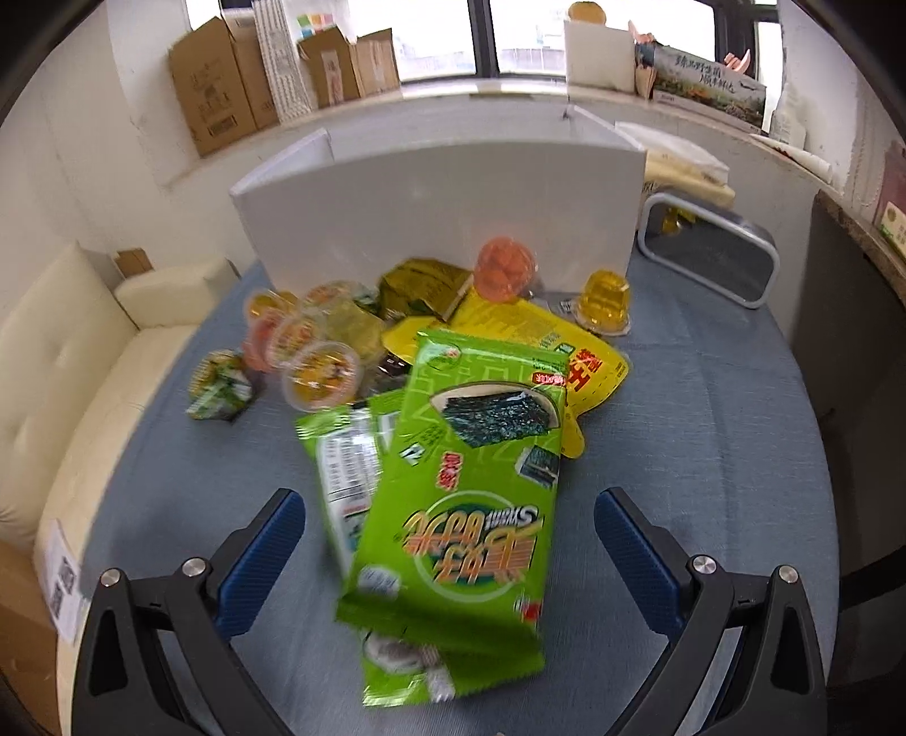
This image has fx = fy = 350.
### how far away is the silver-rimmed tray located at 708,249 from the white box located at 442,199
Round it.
26 cm

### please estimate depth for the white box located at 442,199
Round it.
19 cm

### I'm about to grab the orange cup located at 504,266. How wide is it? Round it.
4 cm

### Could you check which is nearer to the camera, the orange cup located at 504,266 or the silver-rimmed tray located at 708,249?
the orange cup

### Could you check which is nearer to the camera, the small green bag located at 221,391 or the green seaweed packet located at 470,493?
the green seaweed packet

